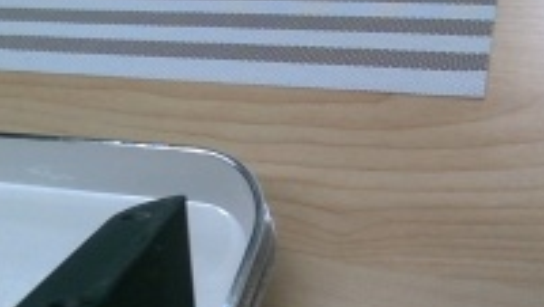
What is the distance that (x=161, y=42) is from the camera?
0.286 metres

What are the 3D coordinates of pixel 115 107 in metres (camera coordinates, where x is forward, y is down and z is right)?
(0.260, -0.019, -0.064)

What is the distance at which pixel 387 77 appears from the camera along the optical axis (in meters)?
0.234

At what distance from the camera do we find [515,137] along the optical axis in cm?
19.8

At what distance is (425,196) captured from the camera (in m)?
0.191

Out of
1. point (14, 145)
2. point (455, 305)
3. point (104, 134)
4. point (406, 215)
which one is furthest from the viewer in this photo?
point (104, 134)

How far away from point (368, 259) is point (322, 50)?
0.108 m

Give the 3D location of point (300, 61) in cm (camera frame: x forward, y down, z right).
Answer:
(25.3, -3.9, 1.3)

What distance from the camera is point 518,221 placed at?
17.5 cm

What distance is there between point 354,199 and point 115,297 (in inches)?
5.21

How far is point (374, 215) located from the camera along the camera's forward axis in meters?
0.190

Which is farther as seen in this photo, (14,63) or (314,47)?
(14,63)

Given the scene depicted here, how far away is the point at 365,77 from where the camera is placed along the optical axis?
23.7 cm

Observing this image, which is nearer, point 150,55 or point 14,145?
point 14,145

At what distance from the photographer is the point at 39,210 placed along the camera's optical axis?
21.5 centimetres

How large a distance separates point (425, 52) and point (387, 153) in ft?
0.184

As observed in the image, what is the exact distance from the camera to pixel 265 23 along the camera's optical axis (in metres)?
0.278

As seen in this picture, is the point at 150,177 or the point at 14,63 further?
the point at 14,63

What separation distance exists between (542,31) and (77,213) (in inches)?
7.50

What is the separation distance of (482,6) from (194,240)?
0.523 feet

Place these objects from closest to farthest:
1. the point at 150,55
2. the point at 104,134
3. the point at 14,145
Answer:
the point at 14,145, the point at 104,134, the point at 150,55

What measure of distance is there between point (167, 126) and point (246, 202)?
0.260 feet

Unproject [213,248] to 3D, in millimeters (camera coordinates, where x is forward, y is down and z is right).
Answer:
(187, 30, -18)
